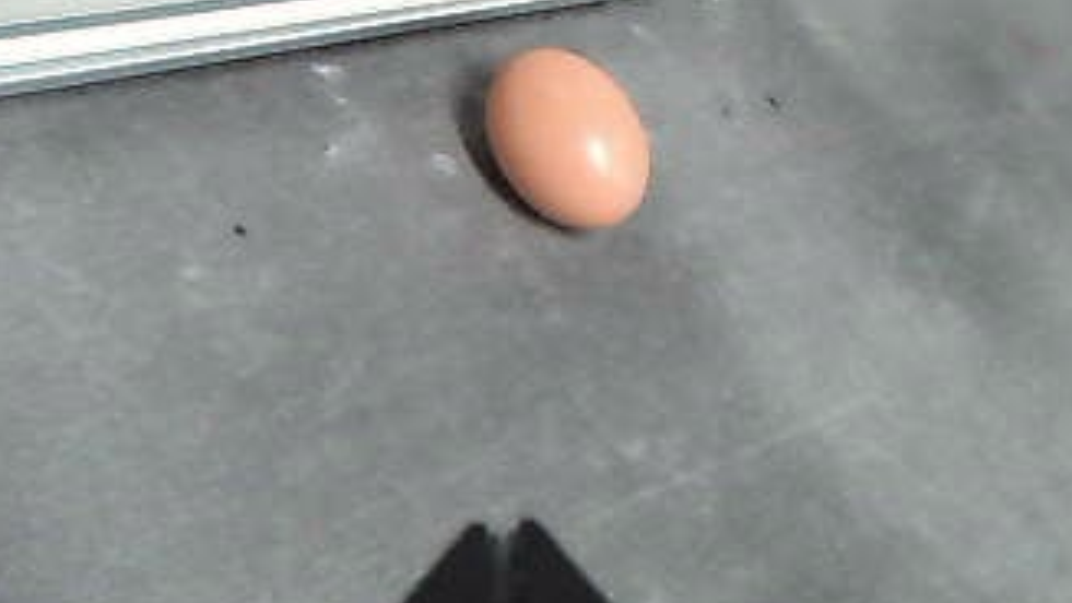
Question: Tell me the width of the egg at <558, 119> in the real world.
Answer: Roughly 4.4 centimetres.

